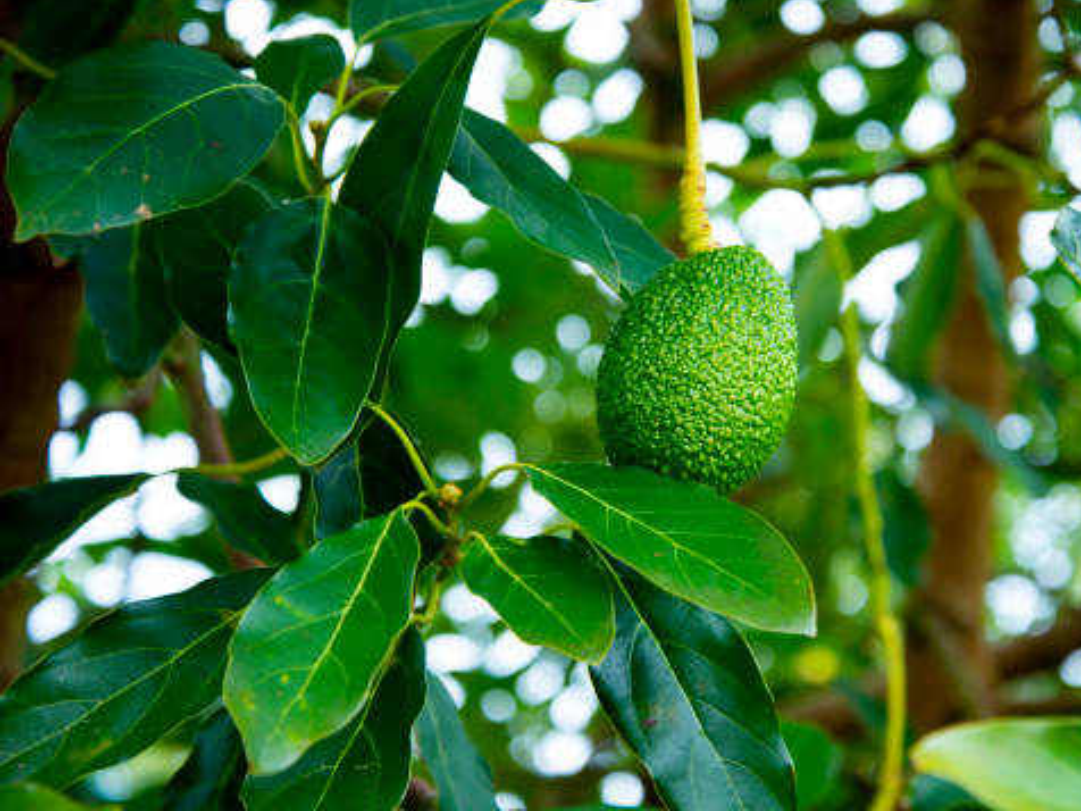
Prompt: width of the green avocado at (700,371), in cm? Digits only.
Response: 6.8

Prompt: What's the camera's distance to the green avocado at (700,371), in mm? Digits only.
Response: 687

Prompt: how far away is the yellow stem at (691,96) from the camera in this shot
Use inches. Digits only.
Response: 27.5

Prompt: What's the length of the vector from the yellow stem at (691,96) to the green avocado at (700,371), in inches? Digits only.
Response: 3.9

